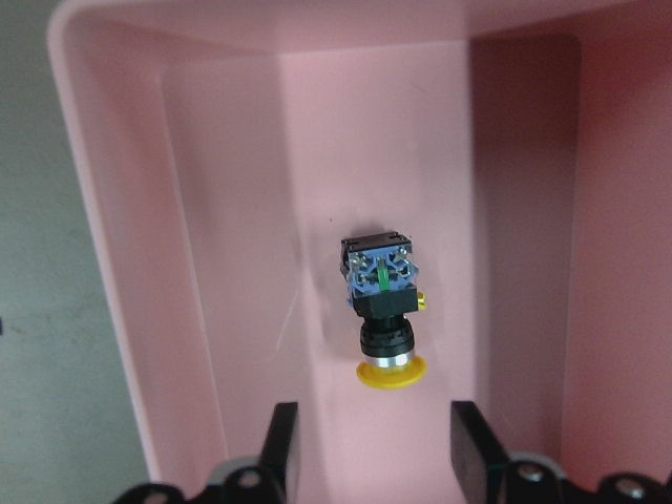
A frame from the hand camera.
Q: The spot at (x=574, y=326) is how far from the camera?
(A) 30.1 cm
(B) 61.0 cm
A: A
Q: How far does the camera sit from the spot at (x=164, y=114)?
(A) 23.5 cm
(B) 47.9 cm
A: A
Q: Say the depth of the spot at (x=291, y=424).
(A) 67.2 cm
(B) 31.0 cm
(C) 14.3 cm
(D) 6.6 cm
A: C
